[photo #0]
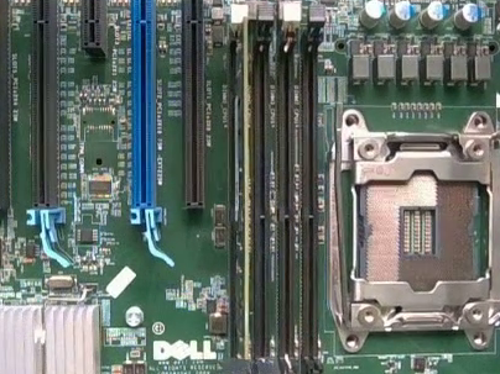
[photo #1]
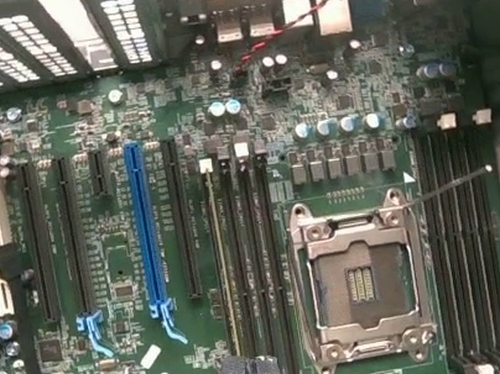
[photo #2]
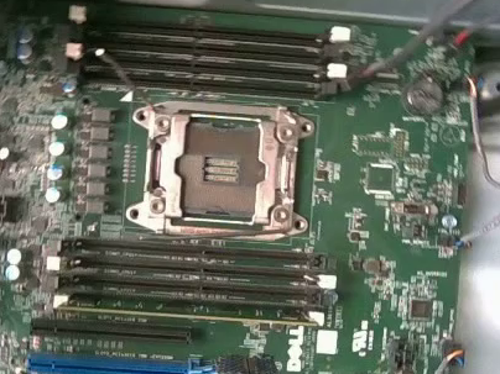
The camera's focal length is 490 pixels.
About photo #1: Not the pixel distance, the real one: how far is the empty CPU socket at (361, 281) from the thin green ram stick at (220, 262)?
Just about 8.4 cm.

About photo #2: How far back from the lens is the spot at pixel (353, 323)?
It's about 28.6 cm away.

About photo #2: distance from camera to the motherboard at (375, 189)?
Estimated at 29.0 cm.

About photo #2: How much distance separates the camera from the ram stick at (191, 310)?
Looks like 27.7 cm.

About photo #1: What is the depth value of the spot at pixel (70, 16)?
The spot at pixel (70, 16) sits about 19.4 cm away.

